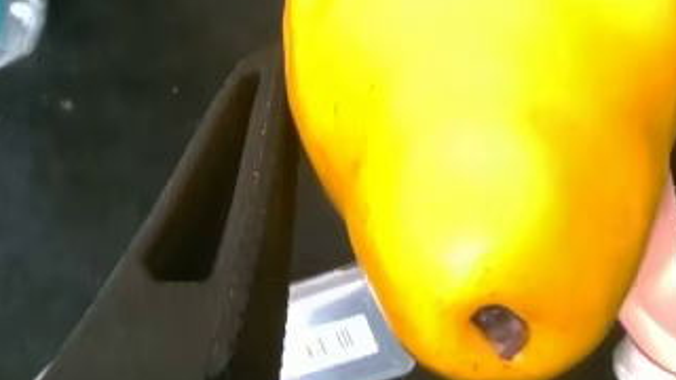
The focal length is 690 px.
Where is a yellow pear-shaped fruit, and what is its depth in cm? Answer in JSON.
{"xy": [499, 17], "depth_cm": 8.5}
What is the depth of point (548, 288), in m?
0.07
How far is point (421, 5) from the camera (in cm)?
8.8
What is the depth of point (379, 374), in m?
0.21
